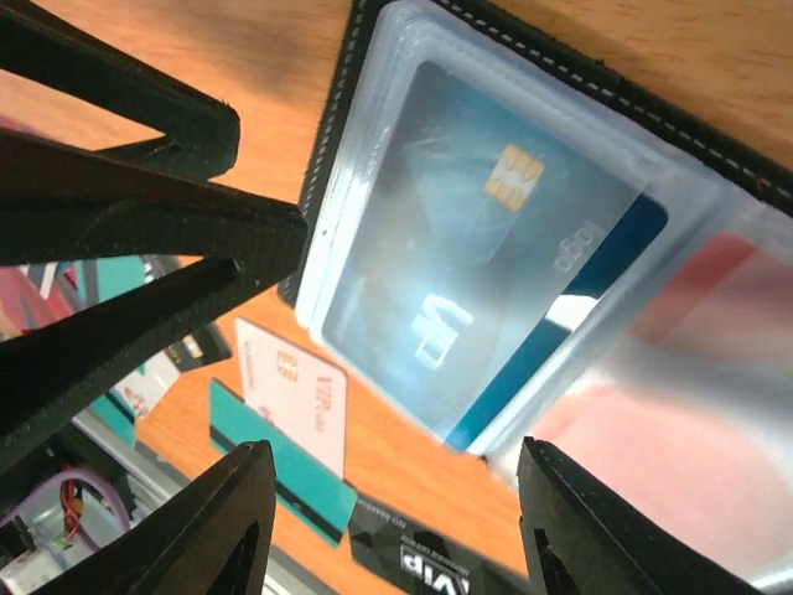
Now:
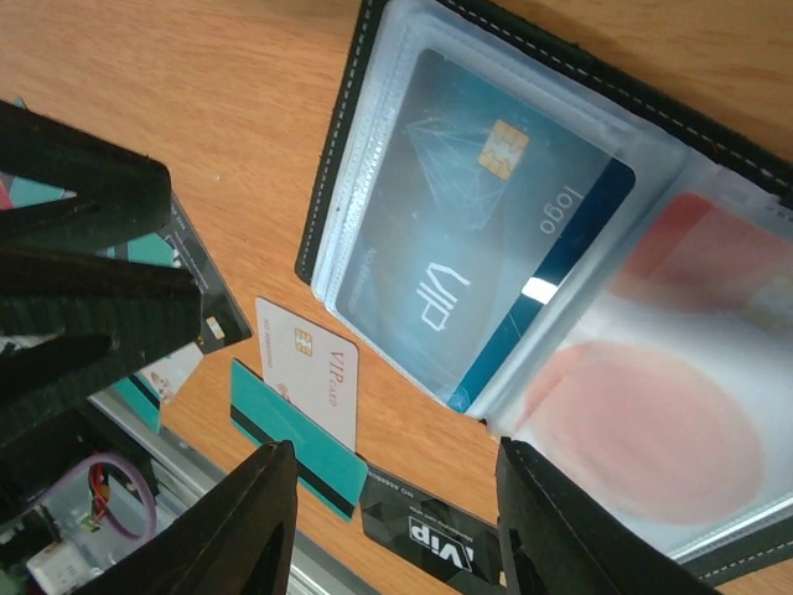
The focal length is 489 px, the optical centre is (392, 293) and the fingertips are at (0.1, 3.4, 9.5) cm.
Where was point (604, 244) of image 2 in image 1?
[625, 285]
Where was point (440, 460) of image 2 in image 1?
[435, 493]
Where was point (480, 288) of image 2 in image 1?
[483, 325]
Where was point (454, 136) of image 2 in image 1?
[457, 160]
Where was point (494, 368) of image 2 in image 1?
[498, 407]
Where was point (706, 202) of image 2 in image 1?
[748, 245]
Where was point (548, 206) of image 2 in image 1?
[565, 241]
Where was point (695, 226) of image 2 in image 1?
[735, 270]
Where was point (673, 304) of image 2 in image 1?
[704, 353]
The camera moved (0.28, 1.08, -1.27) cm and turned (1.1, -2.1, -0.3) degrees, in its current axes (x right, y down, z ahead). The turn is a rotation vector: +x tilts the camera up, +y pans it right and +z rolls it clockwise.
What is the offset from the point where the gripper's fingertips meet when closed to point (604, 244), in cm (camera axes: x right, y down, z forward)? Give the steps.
Match in image 1: (625, 285)
Lens distortion: small
Without the rotation = (625, 285) rotated by (-1.1, 2.1, 0.3) degrees = (647, 296)
Disparity in y = 296 - 244 = 52 px
Pixels from centre = 296 - 293 = 3 px
Depth = (focal length · move down - pixels from centre · move ahead) / disparity = (489 · 1.08 - 3 · (-1.27)) / 52 = (528.12 - (-3.81)) / 52 = 531.93 / 52 = 10.2 cm
Right of the camera = (x - centre x) · depth / focal length = (604 - 392) · 10.2 / 489 = 4.4 cm
Down from the camera = (y - centre y) · depth / focal length = (244 - 293) · 10.2 / 489 = -1.0 cm
Offset = (right, down, depth) - fingertips = (4.4, -1.0, 10.2) - (0.1, 3.4, 9.5) = (4.3, -4.4, 0.7) cm
Is that point where the fingertips would close? no
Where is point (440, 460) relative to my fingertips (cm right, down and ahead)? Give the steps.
Match in image 1: (435, 493)
Lens distortion: small
Without the rotation = (435, 493) rotated by (-1.1, 2.1, 0.3) degrees = (452, 505)
Disparity in y = 505 - 460 = 45 px
Pixels from centre = 505 - 293 = 212 px
Depth = (focal length · move down - pixels from centre · move ahead) / disparity = (489 · 1.08 - 212 · (-1.27)) / 45 = (528.12 - (-269.24)) / 45 = 797.36 / 45 = 17.7 cm
Right of the camera = (x - centre x) · depth / focal length = (440 - 392) · 17.7 / 489 = 1.7 cm
Down from the camera = (y - centre y) · depth / focal length = (460 - 293) · 17.7 / 489 = 6.0 cm
Offset = (right, down, depth) - fingertips = (1.7, 6.0, 17.7) - (0.1, 3.4, 9.5) = (1.6, 2.6, 8.2) cm
Is that point where the fingertips would close? no
